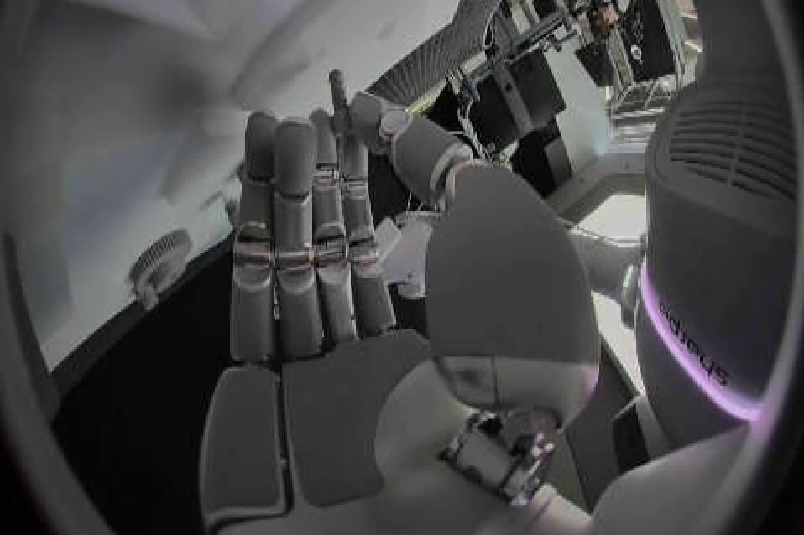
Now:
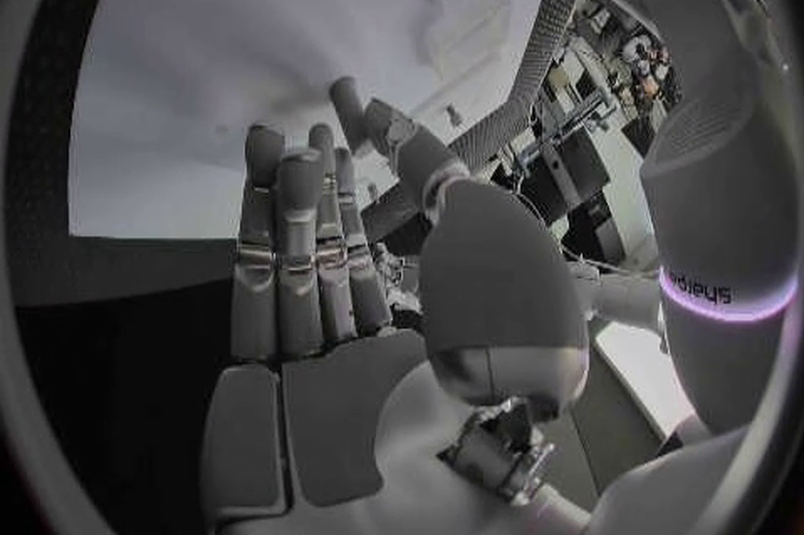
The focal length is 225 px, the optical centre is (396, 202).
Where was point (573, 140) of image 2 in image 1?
[527, 61]
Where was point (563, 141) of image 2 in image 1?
[516, 61]
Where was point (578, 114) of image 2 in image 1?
[534, 35]
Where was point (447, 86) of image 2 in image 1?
[296, 18]
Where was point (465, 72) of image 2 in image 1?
out of view
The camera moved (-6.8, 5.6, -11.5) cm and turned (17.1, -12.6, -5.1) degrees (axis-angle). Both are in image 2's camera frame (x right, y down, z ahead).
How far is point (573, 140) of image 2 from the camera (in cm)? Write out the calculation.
Match in image 1: (527, 61)
Lens distortion: too large to triangulate
Depth ≈ 110.9 cm
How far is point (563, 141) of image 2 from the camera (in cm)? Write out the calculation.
Match in image 1: (516, 61)
Lens distortion: too large to triangulate
Depth ≈ 115.0 cm
